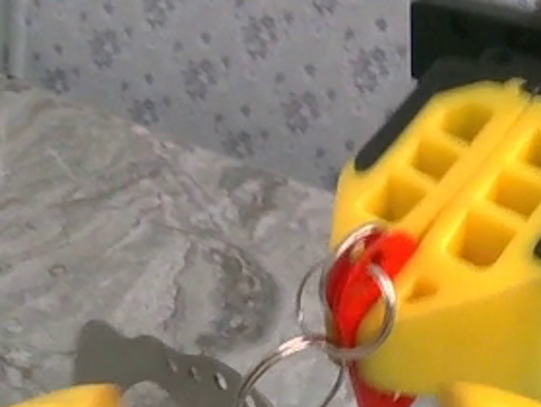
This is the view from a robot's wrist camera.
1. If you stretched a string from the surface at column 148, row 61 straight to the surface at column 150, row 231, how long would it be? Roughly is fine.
28 cm
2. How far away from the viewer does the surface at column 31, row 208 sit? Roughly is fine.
60 cm
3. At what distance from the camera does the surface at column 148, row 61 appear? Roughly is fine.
82 cm
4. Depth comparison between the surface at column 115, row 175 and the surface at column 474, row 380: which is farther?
the surface at column 115, row 175
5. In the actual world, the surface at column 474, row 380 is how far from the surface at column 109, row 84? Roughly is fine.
76 cm
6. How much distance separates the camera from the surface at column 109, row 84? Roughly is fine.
85 cm
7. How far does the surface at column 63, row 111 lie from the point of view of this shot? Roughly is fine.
75 cm
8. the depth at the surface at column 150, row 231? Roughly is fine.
61 cm
